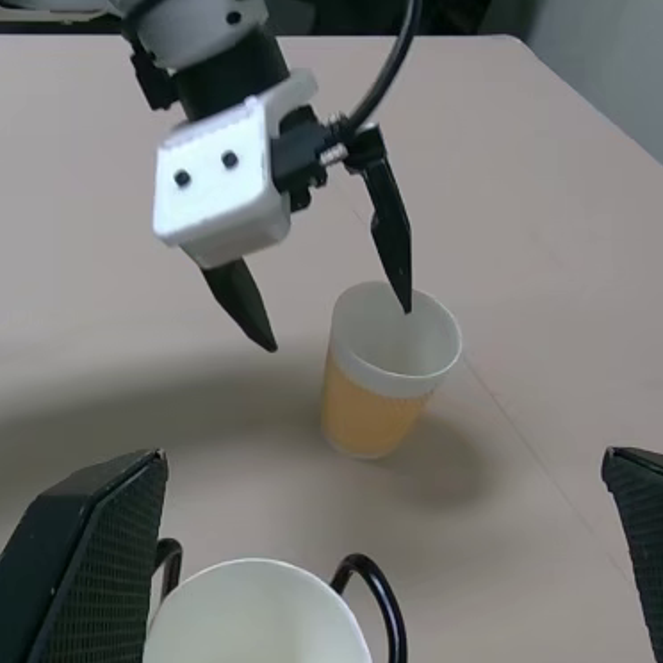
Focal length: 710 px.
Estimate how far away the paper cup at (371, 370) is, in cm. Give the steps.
Real span ≈ 6.2 cm
Endpoints: (326, 364), (441, 380)
Span in the image = √((441 - 326)² + (380 - 364)²) = 116 px
Depth = focal length · real span / span in the image = 710 · 6.2 / 116 = 37.9 cm
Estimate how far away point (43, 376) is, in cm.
41.6
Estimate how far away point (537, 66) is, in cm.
89.2
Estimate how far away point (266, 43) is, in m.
0.272
